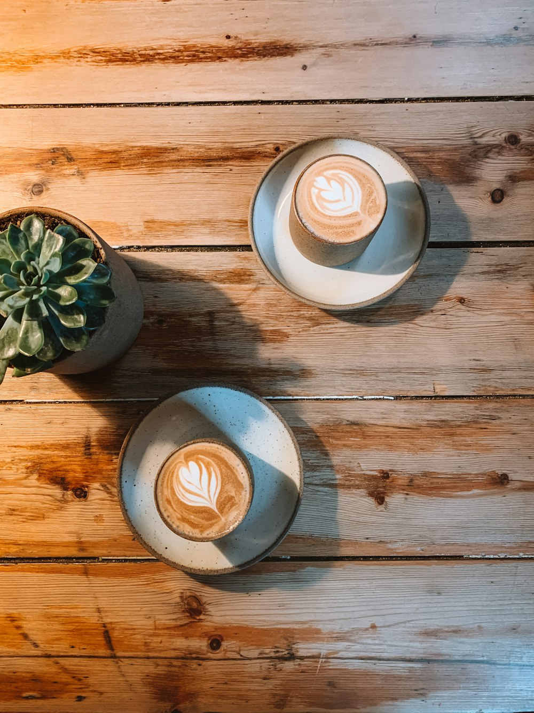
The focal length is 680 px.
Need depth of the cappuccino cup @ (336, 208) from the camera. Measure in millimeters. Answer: 512 mm
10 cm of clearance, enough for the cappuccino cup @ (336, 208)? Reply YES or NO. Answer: YES
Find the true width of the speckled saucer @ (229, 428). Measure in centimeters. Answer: 15.1 cm
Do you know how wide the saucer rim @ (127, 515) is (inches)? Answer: 6.0 in
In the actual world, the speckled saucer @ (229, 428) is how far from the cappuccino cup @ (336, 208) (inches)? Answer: 7.6 in
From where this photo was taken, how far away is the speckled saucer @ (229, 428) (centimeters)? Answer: 54.5 cm
